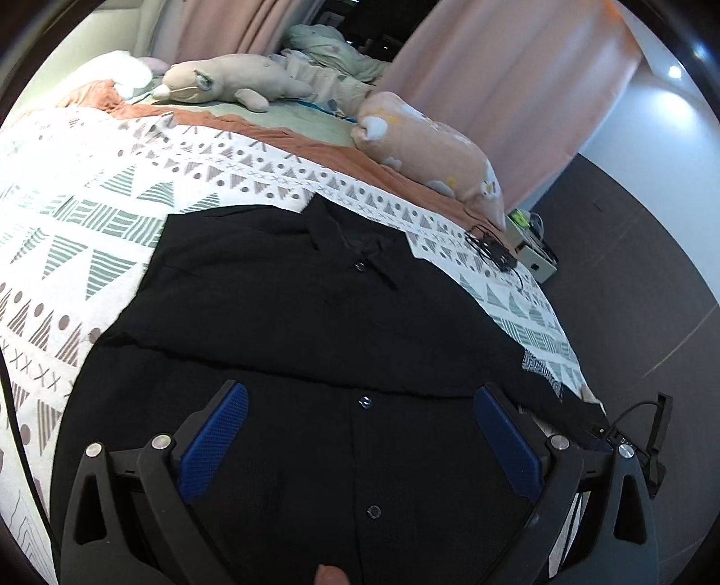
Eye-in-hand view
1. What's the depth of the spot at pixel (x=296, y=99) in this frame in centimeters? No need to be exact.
88cm.
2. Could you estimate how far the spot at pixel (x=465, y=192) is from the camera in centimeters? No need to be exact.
80cm.
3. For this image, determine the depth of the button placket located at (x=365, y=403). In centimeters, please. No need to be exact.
24cm.
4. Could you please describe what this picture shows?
A black garment is laid out on a patterned bedspread between two dark gripper jaws with blue pads, with plush items and pink curtains in the background.
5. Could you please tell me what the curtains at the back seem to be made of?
They seem to be made of fabric.
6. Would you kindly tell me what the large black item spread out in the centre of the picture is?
A black button-up shirt.
